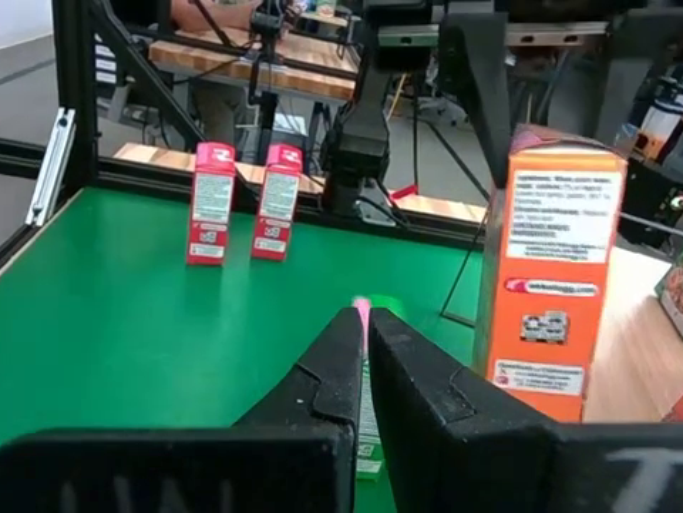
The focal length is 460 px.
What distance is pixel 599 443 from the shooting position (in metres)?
0.035

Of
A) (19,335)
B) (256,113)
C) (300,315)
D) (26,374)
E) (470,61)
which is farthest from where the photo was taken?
(256,113)

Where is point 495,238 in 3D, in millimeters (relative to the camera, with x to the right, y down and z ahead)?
(66, -8, 200)

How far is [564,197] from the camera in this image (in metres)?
0.177

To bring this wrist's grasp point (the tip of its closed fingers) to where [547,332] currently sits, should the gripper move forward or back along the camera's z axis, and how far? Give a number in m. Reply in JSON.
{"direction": "forward", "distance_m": 0.082}

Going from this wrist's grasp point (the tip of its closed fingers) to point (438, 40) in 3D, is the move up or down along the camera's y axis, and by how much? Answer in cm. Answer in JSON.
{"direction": "up", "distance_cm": 12.0}

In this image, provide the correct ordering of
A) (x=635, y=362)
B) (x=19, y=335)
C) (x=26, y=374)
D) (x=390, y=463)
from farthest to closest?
(x=19, y=335) > (x=26, y=374) > (x=635, y=362) > (x=390, y=463)

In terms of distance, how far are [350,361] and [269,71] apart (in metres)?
1.607

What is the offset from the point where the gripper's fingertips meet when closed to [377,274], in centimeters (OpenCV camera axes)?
(3.9, 0.5, 49.0)

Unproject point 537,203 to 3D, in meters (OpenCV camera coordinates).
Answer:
(0.075, -0.021, 0.179)

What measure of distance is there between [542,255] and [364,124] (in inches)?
17.95

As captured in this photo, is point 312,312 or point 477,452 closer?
point 477,452

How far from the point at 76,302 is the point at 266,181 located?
227 millimetres

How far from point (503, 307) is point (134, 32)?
171.2 cm

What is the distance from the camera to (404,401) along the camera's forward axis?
0.073 meters

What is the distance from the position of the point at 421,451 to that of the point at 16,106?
363.7 centimetres

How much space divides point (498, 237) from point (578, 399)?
79mm

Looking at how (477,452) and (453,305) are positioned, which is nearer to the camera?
(477,452)

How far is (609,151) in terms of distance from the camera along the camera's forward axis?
174 mm

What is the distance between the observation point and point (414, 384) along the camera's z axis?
0.069 metres

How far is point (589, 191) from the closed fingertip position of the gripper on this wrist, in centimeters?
11.5

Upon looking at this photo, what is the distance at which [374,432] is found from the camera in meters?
0.318

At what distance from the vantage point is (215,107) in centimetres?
176.4

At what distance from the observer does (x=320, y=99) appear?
1574 millimetres

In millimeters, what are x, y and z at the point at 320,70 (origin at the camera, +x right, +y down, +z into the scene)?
(-73, -642, 1589)

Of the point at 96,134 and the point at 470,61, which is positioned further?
the point at 96,134

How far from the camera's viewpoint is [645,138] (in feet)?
11.664
